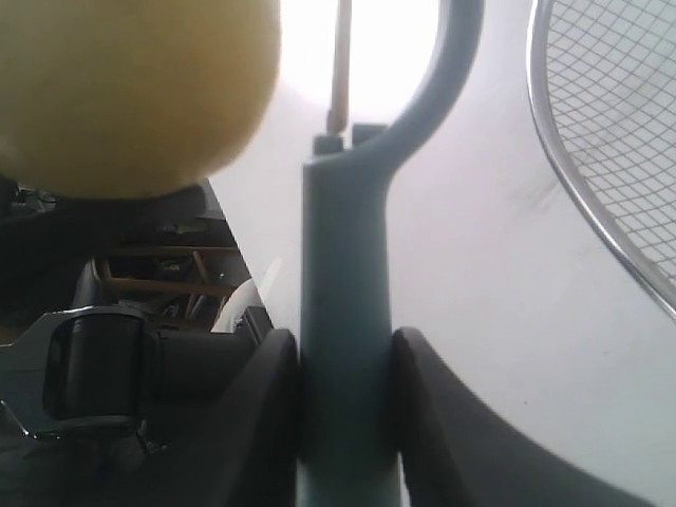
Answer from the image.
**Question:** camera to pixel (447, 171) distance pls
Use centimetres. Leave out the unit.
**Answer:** 32.8

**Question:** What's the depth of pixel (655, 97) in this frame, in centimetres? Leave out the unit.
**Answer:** 22.5

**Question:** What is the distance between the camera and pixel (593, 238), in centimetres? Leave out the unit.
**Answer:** 23.9

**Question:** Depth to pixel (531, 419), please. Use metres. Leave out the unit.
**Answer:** 0.246

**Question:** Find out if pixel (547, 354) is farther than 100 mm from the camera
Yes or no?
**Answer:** yes

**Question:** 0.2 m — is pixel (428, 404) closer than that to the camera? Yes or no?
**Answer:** yes

